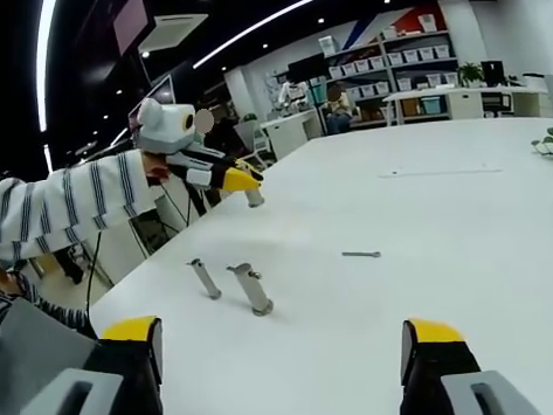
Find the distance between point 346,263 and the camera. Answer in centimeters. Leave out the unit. 30.6
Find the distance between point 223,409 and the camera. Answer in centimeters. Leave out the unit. 16.3
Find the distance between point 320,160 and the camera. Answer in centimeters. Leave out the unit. 79.6
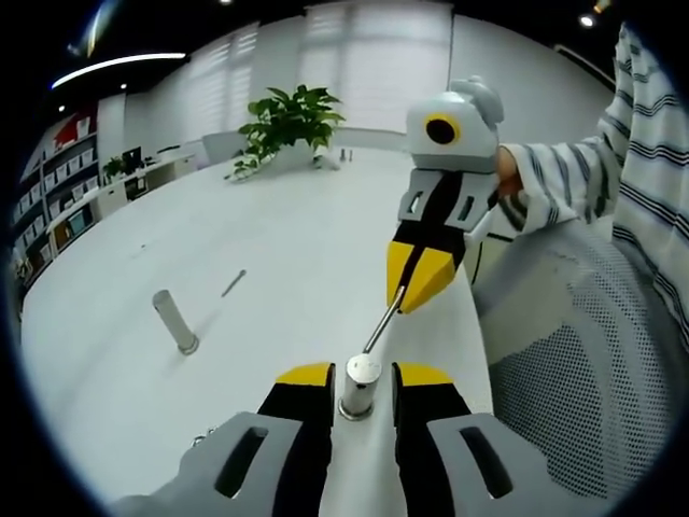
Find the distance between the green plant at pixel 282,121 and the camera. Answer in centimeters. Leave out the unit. 68.4
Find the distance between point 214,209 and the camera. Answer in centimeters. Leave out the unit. 46.1
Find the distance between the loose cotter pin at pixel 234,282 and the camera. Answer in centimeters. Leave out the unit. 25.7
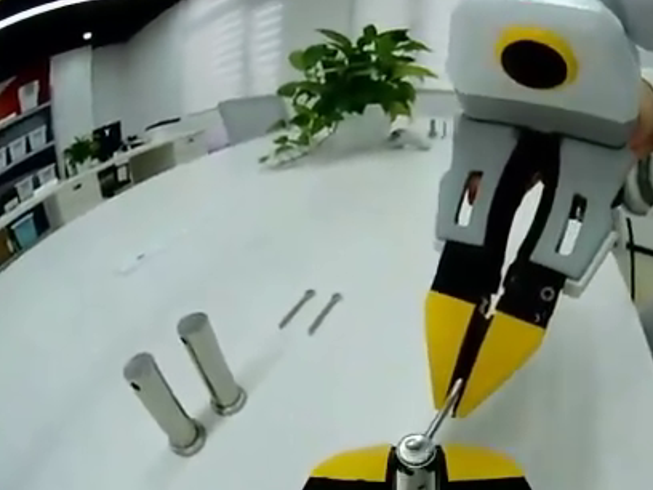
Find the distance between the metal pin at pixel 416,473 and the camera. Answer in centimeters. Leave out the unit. 9.4
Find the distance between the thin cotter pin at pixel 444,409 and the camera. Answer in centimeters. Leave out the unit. 11.4
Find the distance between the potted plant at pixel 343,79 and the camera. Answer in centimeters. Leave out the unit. 80.0
